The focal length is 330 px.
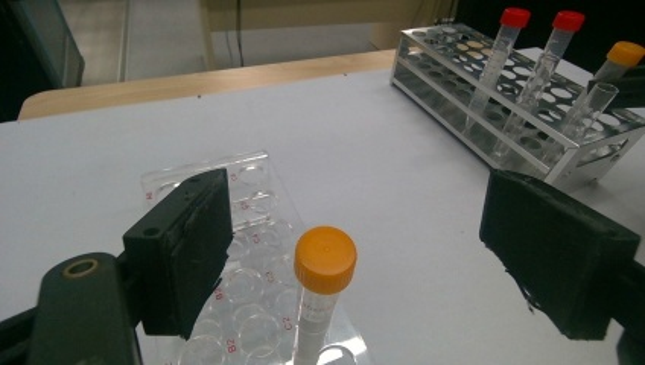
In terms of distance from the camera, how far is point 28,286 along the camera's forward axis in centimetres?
21.6

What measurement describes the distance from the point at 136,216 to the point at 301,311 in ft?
0.642

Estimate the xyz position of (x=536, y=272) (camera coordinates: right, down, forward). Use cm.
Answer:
(5.2, 2.2, 7.9)

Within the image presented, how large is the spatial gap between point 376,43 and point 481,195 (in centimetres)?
211.2

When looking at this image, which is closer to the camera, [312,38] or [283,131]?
[283,131]

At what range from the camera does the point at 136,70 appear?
1841mm

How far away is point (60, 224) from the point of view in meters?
0.252

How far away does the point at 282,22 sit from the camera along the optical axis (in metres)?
1.477

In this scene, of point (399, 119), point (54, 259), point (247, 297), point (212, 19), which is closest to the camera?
point (247, 297)

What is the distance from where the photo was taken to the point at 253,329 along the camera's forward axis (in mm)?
140

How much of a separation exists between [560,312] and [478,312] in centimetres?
17.6

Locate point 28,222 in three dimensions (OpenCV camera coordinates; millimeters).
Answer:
(-226, 31, 252)

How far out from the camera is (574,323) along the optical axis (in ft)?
0.227

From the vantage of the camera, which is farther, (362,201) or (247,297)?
(362,201)

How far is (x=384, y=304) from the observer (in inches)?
8.90

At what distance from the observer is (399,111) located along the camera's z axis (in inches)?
16.02

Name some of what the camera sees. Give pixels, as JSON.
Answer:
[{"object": "clear plastic well plate", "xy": [251, 199]}]

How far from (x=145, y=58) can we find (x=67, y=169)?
6.566 feet
